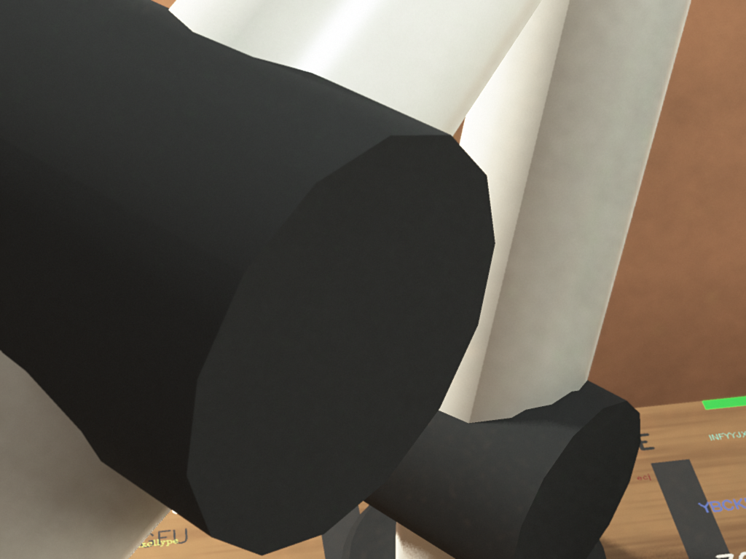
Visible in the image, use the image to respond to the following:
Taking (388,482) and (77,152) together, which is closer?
(77,152)

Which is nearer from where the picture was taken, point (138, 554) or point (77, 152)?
point (77, 152)

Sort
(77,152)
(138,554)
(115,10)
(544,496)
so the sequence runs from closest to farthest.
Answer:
1. (77,152)
2. (115,10)
3. (544,496)
4. (138,554)

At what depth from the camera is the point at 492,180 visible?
1.951 feet

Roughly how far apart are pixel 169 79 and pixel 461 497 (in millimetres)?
352

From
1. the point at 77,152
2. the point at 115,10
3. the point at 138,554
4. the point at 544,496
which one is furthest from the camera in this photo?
the point at 138,554

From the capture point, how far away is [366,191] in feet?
0.976

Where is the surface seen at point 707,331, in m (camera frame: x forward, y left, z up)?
(1.236, -0.269, -0.042)

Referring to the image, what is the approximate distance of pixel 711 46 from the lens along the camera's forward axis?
106.8 cm

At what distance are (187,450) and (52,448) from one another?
0.146 ft

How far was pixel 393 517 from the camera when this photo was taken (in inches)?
26.44

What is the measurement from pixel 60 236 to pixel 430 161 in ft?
0.246

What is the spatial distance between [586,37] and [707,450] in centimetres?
34.2

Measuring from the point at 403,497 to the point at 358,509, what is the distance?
0.491 feet

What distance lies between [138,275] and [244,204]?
2.4 cm

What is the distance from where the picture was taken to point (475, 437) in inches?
24.79

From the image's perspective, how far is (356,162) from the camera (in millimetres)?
291

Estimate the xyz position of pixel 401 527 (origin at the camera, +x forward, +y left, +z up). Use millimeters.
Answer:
(696, -13, -112)

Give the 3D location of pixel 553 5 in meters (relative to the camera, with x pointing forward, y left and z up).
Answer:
(0.559, -0.065, 0.099)

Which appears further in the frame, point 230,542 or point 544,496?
point 544,496

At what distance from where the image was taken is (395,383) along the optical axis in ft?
1.111

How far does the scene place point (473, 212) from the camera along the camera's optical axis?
0.334 meters

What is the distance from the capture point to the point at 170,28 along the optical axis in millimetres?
333
